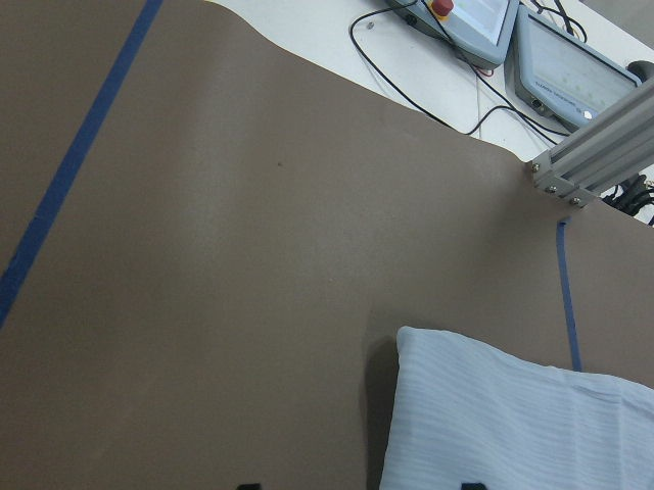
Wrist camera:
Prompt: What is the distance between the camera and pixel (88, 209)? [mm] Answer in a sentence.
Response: From the look of it, pixel (88, 209) is 269 millimeters from the camera.

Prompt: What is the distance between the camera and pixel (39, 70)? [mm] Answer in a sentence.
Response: From the look of it, pixel (39, 70) is 291 millimeters from the camera.

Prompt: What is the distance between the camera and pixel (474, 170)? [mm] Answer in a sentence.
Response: From the look of it, pixel (474, 170) is 436 millimeters from the camera.

